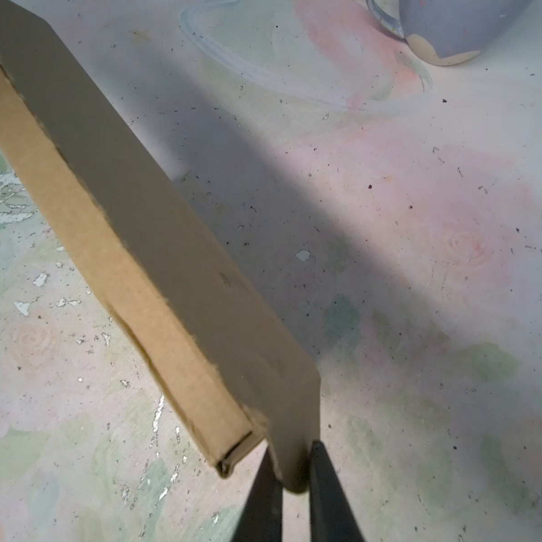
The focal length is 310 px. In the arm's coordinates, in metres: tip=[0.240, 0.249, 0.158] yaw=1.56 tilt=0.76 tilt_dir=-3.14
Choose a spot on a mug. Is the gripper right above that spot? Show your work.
Mug: at (448, 29)
Going straight down, the gripper lands at: (288, 458)
Gap right in the image ≈ 0.137 m
Gap up in the image ≈ 0.293 m
Image right, in the arm's axes = (cos(yaw), sin(yaw)) = (cos(1.56), sin(1.56)) = (0.011, 1.000)
Image up, in the arm's axes = (-sin(yaw), cos(yaw)) = (-1.000, 0.011)
Move = gap right × image right + gap up × image up = 0.137 × (0.011, 1.000) + 0.293 × (-1.000, 0.011) = (-0.291, 0.140) m
Target = tip + move = (0.240, 0.249) + (-0.291, 0.140) = (-0.051, 0.389) m
Distance to move = √((-0.291)² + 0.140²) = 0.323 m
Lined up (within 0.02 m)? 0.323 ≥ 0.02, so no
